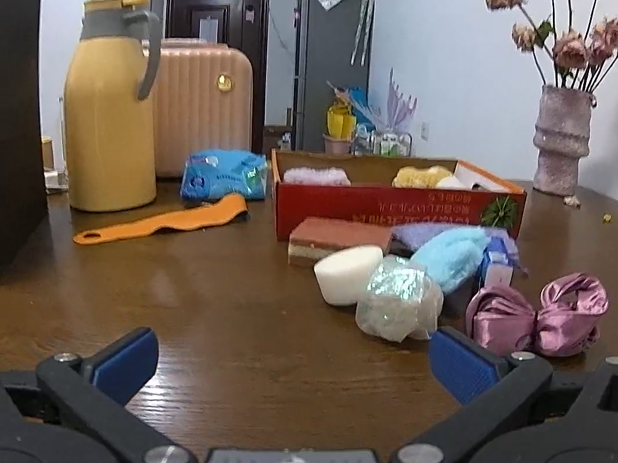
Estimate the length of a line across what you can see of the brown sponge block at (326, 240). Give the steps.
Actual size ≈ 9.9 cm
Edge pixels: (289, 237), (388, 246)
Apparent size = √((388 - 289)² + (246 - 237)²) = 99 px
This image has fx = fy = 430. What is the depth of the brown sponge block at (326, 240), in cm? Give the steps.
Depth = focal length · actual size / apparent size = 430 · 9.9 / 99 = 43.0 cm
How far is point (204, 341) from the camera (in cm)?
30.6
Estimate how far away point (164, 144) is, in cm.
72.0
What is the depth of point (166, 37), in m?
4.515
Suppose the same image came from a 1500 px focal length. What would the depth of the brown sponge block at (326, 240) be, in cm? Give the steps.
Depth = focal length · actual size / apparent size = 1500 · 9.9 / 99 = 150.0 cm
